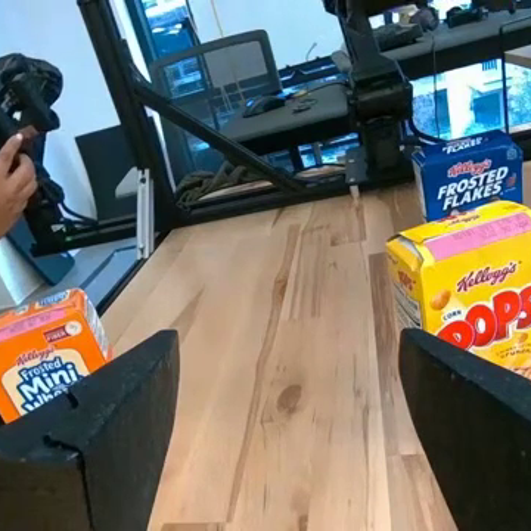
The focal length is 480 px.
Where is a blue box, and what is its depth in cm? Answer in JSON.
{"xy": [468, 168], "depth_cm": 37.0}
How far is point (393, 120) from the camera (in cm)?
67.8
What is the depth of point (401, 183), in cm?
70.4
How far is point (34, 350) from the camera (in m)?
0.295
